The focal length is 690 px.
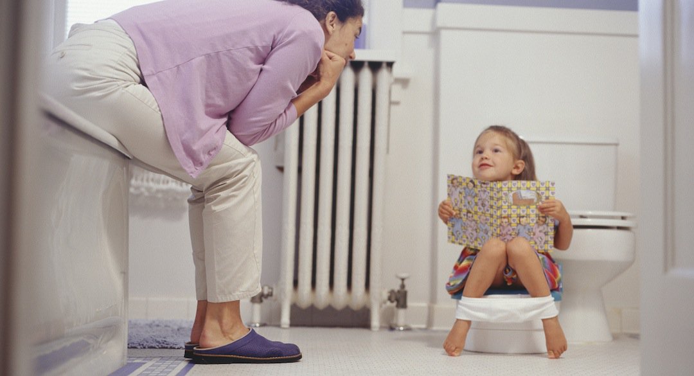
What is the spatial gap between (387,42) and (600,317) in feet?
3.65

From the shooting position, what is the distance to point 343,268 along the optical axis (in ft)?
7.09

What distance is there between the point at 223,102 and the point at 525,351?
95cm

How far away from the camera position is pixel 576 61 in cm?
240

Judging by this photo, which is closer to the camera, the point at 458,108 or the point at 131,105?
the point at 131,105

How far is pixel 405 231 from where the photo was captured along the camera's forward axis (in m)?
2.38

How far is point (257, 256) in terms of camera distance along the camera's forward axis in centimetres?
136

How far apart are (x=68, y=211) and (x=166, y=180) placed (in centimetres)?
133

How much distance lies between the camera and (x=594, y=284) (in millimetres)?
2035

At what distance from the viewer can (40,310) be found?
0.73 metres

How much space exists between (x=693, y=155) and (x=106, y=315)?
0.92m

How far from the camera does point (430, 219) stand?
237 centimetres

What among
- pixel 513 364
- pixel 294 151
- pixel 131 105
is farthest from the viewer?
pixel 294 151

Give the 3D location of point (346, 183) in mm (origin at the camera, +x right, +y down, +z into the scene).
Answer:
(-1, -14, 2180)

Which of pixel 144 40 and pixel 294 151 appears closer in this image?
pixel 144 40

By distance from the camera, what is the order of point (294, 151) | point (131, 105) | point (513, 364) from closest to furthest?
1. point (131, 105)
2. point (513, 364)
3. point (294, 151)

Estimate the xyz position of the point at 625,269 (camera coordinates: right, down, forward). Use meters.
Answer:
(0.83, 0.24, 2.06)

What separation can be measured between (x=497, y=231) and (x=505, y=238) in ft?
0.09

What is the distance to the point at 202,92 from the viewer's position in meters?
1.29

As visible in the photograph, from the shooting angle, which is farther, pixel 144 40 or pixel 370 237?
pixel 370 237

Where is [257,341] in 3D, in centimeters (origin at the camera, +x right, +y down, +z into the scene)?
(-18, 30, 137)

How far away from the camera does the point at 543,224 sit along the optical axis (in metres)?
1.75

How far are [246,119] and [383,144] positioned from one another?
0.90 metres
